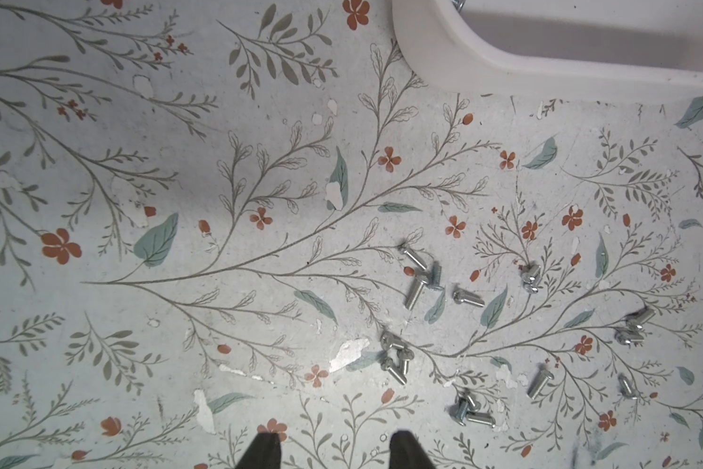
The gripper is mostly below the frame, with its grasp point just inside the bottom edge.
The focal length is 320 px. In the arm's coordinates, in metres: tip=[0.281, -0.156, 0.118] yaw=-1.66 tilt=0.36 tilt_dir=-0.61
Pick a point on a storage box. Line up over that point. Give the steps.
Storage box: at (547, 61)
Going straight down, the gripper lands at: (310, 324)
Error right in the image ≈ 0.097 m
Error up in the image ≈ 0.124 m
Image right, in the arm's axes = (cos(yaw), sin(yaw)) = (cos(-1.66), sin(-1.66)) = (-0.089, -0.996)
Image up, in the arm's axes = (-sin(yaw), cos(yaw)) = (0.996, -0.089)
Move = error right * image right + error up * image up = 0.097 * (-0.089, -0.996) + 0.124 * (0.996, -0.089) = (0.115, -0.108) m
Target = tip + move = (0.281, -0.156) + (0.115, -0.108) = (0.396, -0.264) m
Distance to move = sqrt(0.115^2 + (-0.108)^2) = 0.158 m
Lined up before the move (within 0.02 m)? 0.158 >= 0.02, so no
